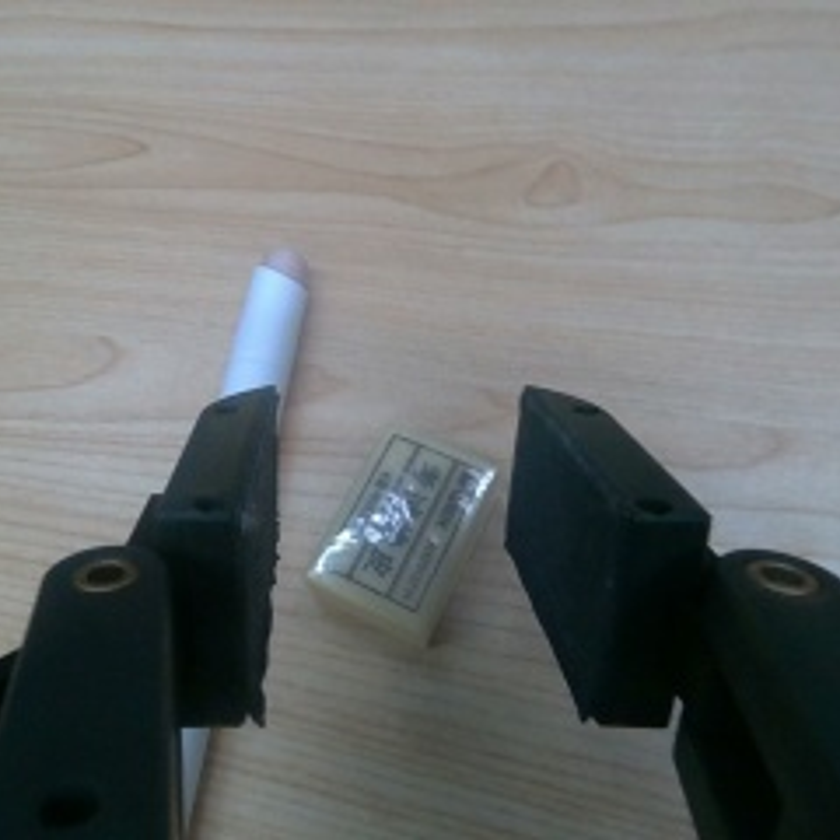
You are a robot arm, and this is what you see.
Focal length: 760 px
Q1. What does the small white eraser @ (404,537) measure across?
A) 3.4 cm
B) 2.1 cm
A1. B)

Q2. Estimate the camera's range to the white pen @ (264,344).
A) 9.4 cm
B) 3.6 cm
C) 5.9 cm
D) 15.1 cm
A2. D)

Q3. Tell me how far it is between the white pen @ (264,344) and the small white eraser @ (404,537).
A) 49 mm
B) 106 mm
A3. A)

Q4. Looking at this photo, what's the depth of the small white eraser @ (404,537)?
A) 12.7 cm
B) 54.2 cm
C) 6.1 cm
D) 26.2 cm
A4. A)

